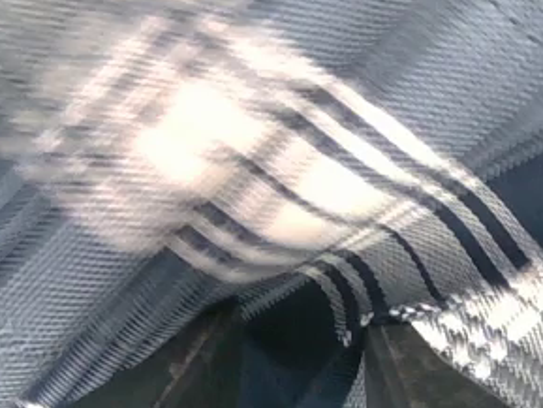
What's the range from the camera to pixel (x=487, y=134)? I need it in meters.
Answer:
Pixel (x=487, y=134) sits about 0.121 meters away.
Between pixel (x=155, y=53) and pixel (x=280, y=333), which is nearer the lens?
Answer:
Looks like pixel (x=155, y=53).
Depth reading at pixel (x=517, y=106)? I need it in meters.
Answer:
Roughly 0.119 meters from the viewpoint.
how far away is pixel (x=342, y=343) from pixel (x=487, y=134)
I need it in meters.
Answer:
About 0.047 meters.
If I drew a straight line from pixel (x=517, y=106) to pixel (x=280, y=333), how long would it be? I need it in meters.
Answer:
Straight line: 0.059 meters.
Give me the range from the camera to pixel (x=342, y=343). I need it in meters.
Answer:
Depth: 0.138 meters.
